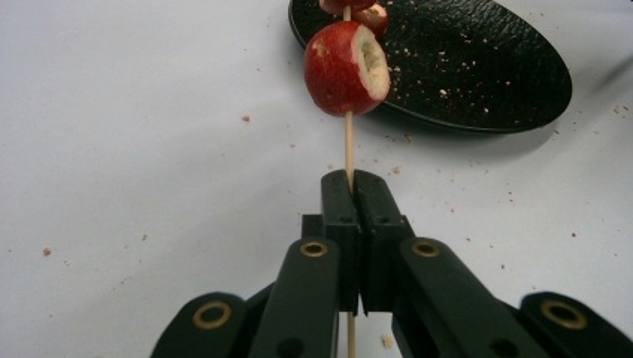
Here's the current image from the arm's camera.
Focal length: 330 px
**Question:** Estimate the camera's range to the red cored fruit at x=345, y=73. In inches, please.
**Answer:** 3.4 in

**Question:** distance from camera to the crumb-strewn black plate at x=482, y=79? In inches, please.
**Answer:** 9.2 in

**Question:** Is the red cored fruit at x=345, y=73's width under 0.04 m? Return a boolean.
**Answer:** true

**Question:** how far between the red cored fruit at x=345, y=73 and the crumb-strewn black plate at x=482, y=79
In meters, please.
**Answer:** 0.189 m

